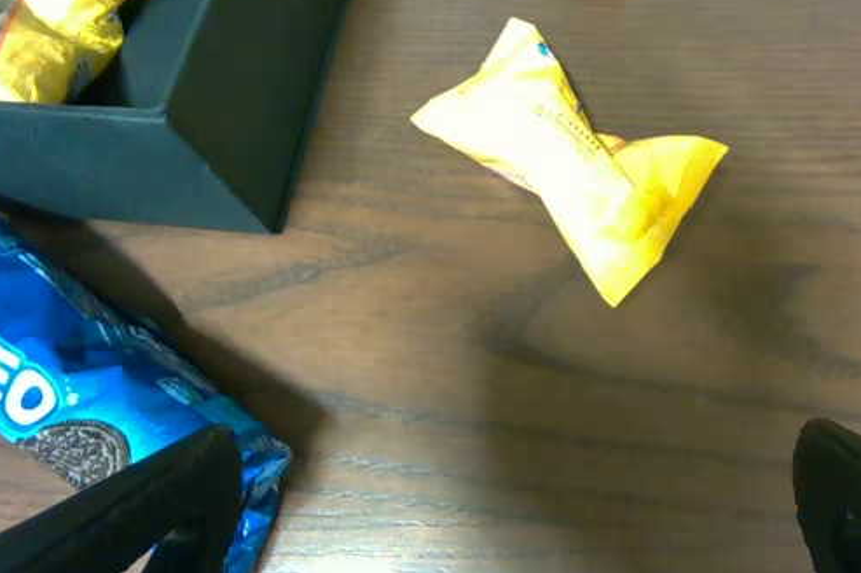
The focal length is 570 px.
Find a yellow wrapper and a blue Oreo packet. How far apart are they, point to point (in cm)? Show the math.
Yellow wrapper: pixel (615, 187), depth ~ 18.6 cm
Blue Oreo packet: pixel (77, 383), depth ~ 16.5 cm
Difference across the image ~ 17.3 cm
Depth difference = 18.6 - 16.5 = 2.1 cm
Straight-line distance = sqrt(difference across the image**2 + depth difference**2) = sqrt(17.3**2 + 2.1**2) = 17.4 cm
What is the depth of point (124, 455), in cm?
15.4
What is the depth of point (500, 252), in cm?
22.1
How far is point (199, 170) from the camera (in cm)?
18.2
